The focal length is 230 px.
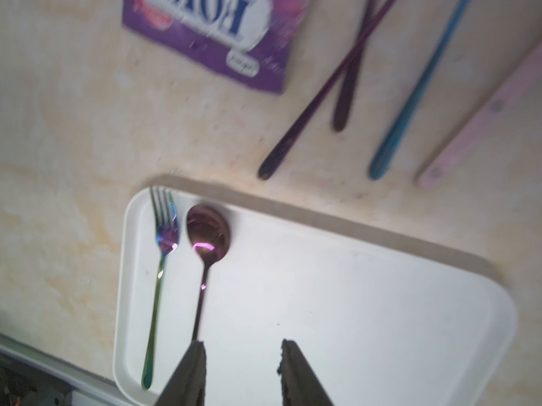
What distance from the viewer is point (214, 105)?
0.173m

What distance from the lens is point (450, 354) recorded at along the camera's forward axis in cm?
19.3

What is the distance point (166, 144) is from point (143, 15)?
81mm

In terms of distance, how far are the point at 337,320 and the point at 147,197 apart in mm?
190

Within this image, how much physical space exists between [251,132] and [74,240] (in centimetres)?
20.2

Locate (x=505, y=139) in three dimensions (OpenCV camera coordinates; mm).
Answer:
(148, -38, 163)

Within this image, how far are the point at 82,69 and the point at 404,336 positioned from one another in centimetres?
33.4

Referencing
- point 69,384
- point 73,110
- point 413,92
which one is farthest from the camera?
point 69,384

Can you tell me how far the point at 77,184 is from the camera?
7.68 inches

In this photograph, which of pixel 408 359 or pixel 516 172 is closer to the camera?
pixel 516 172

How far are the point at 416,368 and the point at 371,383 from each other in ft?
0.125

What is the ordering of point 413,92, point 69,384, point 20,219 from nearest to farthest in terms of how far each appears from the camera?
point 413,92, point 20,219, point 69,384

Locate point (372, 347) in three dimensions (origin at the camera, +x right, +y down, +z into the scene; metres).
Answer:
(0.084, 0.114, 0.198)

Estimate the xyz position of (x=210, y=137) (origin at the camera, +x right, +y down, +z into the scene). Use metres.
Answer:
(-0.049, -0.048, 0.177)

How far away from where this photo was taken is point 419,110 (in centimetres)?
16.4

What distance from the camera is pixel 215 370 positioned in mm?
218

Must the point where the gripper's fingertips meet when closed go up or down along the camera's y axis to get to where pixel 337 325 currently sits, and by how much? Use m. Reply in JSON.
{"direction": "down", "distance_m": 0.044}

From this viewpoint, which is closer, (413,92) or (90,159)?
(413,92)

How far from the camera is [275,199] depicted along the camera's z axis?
18.2cm

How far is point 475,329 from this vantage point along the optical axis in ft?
0.617

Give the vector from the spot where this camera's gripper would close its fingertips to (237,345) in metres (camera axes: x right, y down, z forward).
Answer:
(-0.022, 0.073, 0.117)

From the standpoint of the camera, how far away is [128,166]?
18.7 centimetres

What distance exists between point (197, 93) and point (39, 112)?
152 mm

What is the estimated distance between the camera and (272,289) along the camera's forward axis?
19.6cm

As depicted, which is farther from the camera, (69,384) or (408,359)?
(69,384)

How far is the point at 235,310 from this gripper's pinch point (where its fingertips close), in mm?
119

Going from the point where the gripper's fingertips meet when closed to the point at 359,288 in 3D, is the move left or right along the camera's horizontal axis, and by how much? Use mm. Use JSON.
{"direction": "right", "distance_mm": 79}
